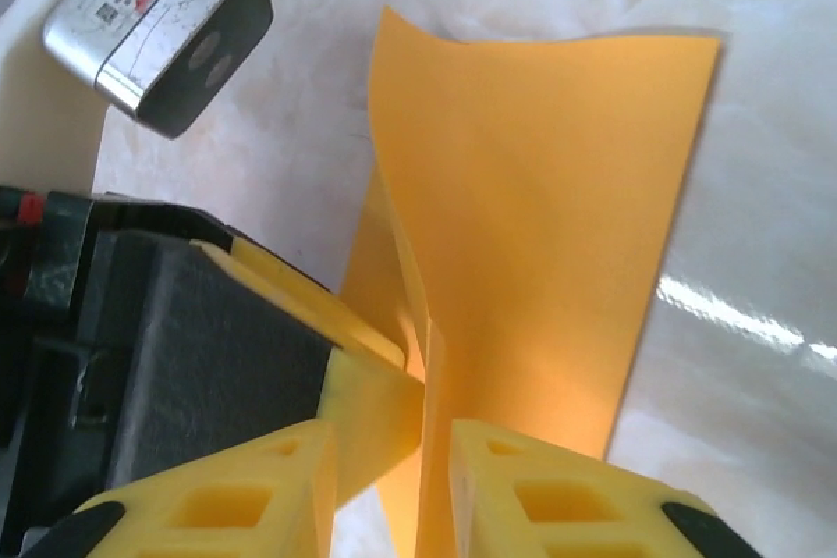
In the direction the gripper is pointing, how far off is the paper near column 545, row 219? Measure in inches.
2.2 in
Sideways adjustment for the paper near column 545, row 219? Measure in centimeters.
right: 3.8 cm
